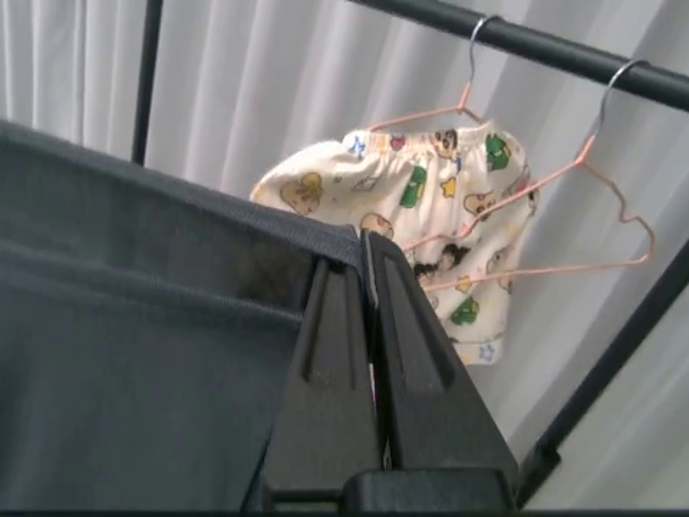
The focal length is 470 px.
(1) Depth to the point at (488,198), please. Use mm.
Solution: Roughly 580 mm from the viewpoint.
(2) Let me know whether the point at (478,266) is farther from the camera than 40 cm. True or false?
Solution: True
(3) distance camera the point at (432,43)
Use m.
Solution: The point at (432,43) sits about 1.071 m away.
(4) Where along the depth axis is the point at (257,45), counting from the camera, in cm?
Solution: 125.5 cm from the camera.
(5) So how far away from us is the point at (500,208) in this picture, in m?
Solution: About 0.602 m from the camera.
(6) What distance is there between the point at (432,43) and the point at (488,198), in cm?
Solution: They're about 64.6 cm apart.
